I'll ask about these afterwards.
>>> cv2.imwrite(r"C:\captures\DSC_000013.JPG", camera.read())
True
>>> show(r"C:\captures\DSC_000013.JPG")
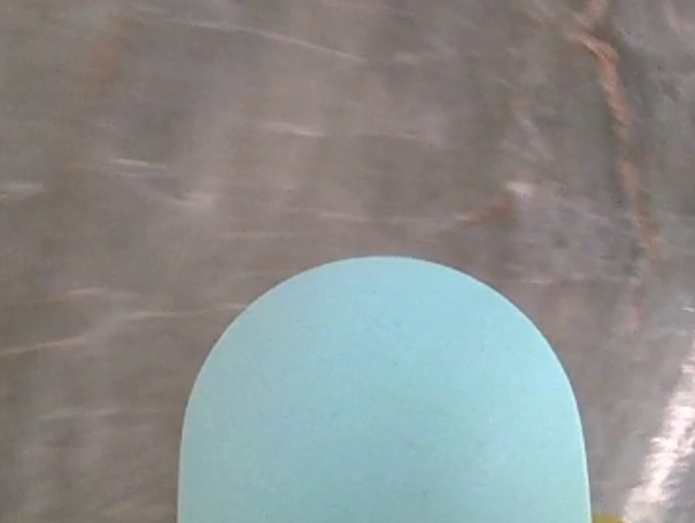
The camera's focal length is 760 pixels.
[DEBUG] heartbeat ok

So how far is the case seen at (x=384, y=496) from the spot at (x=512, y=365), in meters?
Looks like 0.018 metres.

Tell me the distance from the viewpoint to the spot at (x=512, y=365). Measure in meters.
The camera is 0.076 metres from the spot at (x=512, y=365).

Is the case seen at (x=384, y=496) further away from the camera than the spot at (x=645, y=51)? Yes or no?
No

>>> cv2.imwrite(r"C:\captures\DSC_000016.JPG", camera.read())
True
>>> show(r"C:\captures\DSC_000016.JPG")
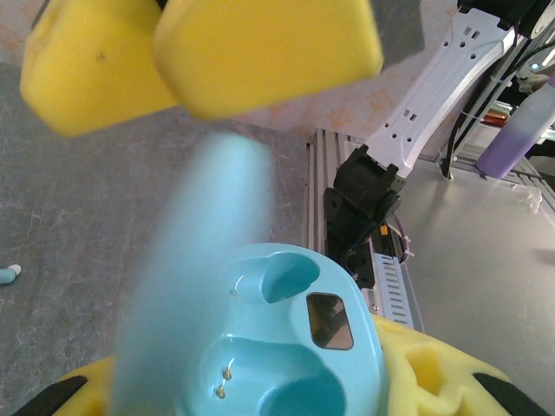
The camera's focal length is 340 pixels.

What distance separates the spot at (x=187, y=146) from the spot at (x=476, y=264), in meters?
They're about 0.540 metres apart.

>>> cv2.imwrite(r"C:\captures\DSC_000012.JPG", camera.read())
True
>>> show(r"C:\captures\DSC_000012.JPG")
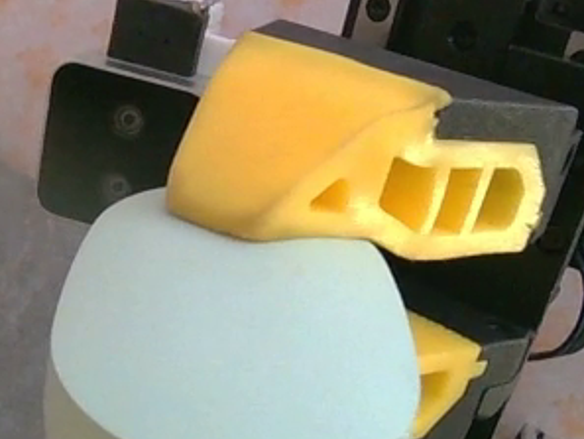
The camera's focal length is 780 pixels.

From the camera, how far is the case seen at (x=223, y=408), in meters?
The camera is 0.071 metres from the case seen at (x=223, y=408).

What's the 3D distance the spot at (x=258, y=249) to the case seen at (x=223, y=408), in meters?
I get 0.026 metres.

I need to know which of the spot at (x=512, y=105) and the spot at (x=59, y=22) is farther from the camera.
The spot at (x=59, y=22).

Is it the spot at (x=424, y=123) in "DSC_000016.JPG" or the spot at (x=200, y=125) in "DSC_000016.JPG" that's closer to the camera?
The spot at (x=424, y=123) in "DSC_000016.JPG" is nearer.

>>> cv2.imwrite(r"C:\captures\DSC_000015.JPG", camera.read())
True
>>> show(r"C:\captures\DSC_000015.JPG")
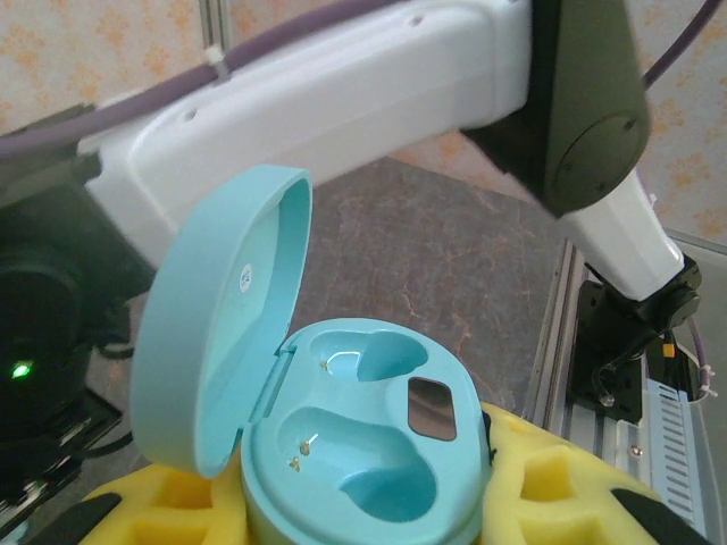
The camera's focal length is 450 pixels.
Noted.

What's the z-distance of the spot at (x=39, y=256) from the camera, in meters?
That's 0.155 metres.

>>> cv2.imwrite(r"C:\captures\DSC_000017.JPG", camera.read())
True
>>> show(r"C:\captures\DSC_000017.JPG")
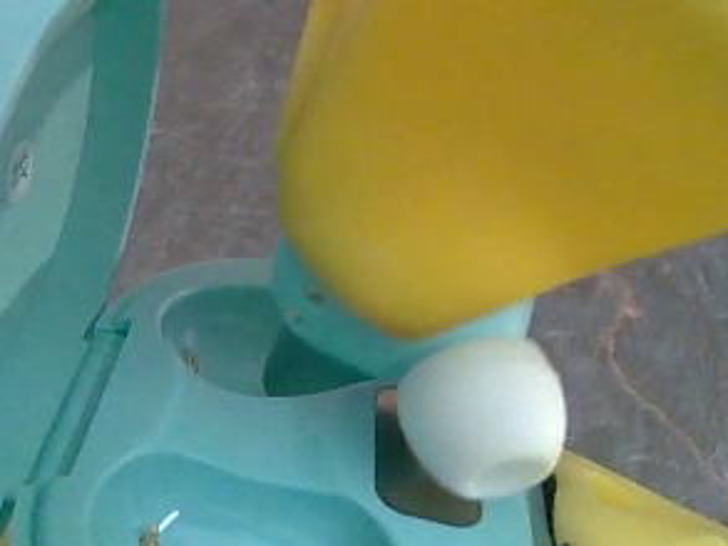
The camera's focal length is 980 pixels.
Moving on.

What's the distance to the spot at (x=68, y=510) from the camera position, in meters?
Somewhere near 0.068 metres.

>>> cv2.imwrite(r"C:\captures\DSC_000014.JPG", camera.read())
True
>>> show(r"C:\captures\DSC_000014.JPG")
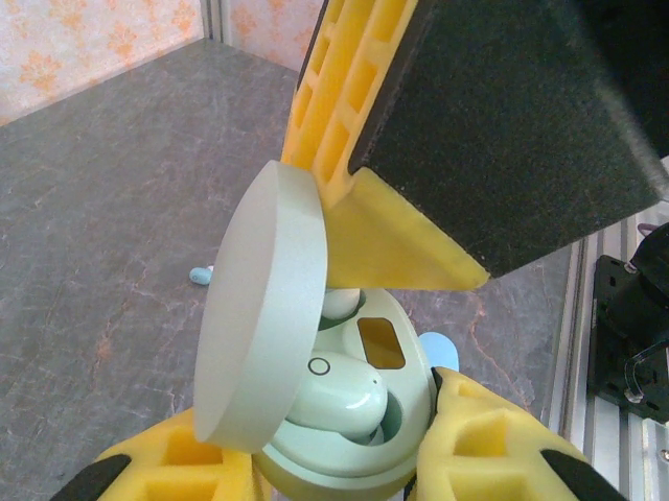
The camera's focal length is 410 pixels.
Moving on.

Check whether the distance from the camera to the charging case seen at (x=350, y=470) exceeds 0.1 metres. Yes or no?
No

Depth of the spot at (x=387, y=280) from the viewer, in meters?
Its depth is about 0.083 metres.

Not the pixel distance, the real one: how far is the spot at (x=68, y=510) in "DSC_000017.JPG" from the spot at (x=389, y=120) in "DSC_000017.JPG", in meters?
Around 0.035 metres.

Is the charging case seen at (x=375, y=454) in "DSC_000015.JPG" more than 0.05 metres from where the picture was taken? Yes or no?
Yes

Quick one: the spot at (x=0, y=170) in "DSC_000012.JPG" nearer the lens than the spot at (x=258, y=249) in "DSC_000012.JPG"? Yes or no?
No

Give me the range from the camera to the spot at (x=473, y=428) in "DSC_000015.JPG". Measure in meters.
Maybe 0.075 metres.

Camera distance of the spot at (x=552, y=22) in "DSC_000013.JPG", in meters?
That's 0.148 metres.

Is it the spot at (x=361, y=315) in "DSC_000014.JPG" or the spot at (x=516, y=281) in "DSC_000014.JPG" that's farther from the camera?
The spot at (x=516, y=281) in "DSC_000014.JPG", by depth.

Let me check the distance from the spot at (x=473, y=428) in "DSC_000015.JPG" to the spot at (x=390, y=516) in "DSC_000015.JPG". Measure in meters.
About 0.020 metres apart.

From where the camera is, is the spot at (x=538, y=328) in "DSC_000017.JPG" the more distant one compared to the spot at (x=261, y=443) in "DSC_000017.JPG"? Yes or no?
Yes

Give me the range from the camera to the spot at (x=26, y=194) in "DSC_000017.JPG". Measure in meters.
0.084 metres or so.

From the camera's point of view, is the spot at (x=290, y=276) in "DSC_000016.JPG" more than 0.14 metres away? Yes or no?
No

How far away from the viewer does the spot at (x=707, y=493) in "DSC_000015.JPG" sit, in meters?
That's 0.391 metres.

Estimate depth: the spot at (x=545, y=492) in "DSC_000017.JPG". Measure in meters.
Roughly 0.084 metres from the viewpoint.

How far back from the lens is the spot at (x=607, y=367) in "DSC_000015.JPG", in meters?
It's 0.466 metres away.

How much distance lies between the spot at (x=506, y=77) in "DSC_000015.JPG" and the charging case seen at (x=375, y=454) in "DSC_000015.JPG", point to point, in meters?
Best guess: 0.167 metres.

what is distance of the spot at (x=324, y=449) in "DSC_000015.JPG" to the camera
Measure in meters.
It's about 0.073 metres away.

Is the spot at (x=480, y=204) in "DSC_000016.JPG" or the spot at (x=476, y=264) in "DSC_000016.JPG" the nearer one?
The spot at (x=476, y=264) in "DSC_000016.JPG" is closest.

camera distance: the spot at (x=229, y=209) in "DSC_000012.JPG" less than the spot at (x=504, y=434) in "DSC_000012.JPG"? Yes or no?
Yes

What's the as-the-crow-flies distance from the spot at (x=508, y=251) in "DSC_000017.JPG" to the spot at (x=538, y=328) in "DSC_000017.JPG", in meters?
~0.399 metres

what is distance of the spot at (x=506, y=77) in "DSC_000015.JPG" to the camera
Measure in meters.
Depth: 0.184 metres.

